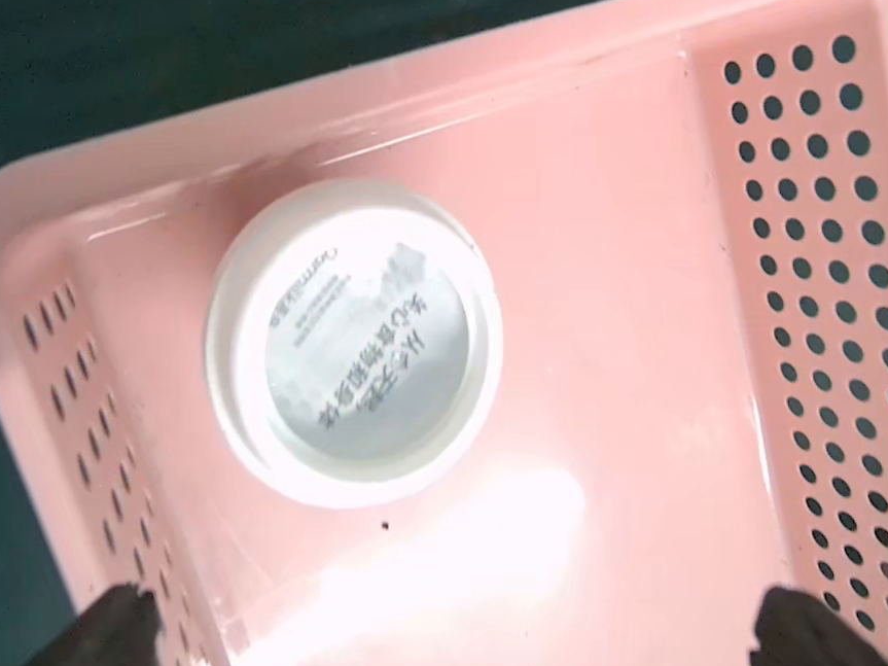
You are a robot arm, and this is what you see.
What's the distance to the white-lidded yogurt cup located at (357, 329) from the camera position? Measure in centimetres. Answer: About 15.7 cm.
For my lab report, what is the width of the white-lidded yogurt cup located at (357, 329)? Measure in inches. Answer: About 2.6 in.
